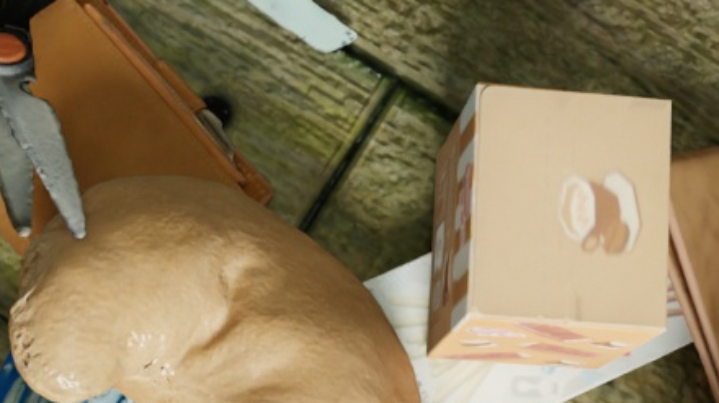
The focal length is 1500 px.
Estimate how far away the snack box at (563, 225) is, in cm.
60.6
